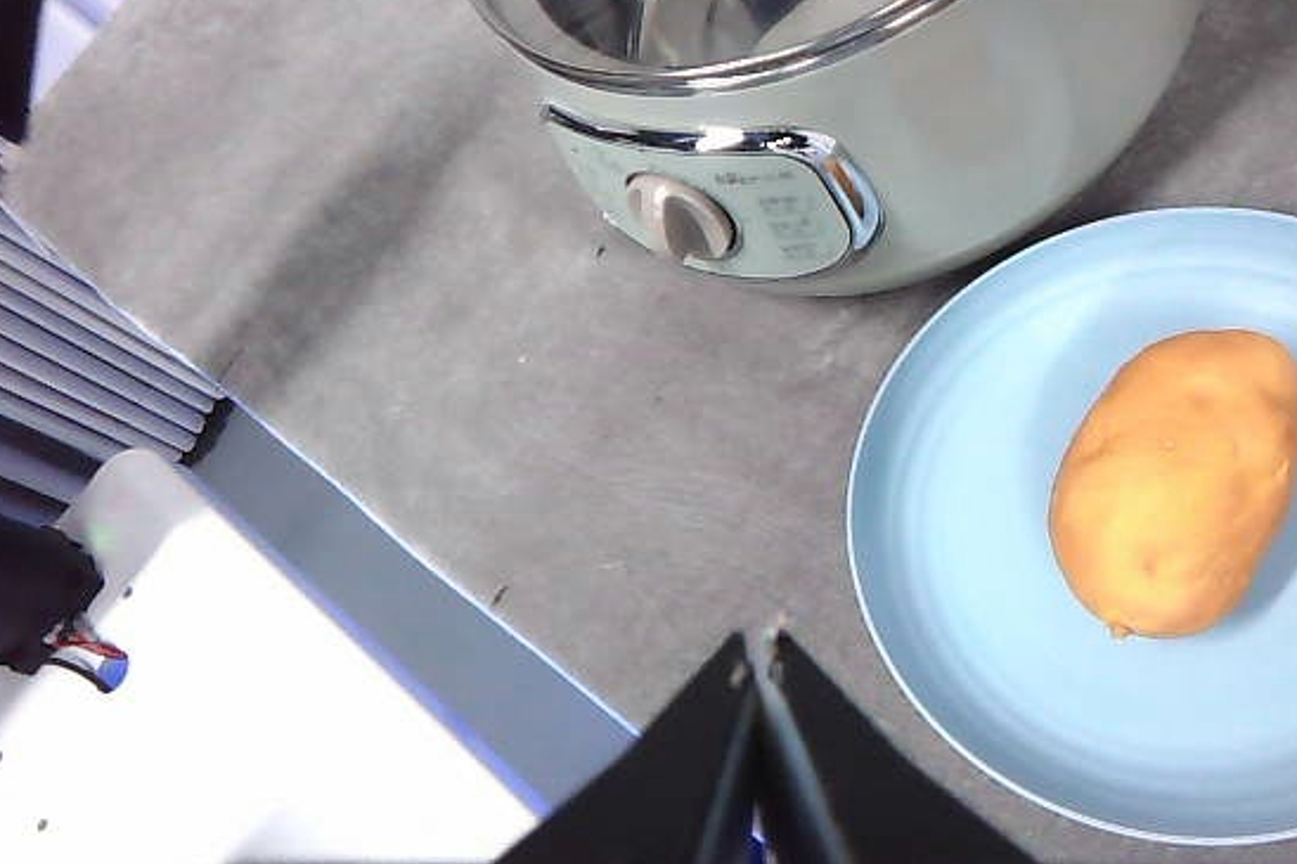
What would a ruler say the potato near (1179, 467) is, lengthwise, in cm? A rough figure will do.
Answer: 9 centimeters
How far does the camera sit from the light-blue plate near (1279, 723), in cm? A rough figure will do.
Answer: 31 centimeters
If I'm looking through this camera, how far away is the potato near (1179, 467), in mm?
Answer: 287 millimeters
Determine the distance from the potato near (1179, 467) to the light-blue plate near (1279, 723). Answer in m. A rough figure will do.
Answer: 0.08 meters
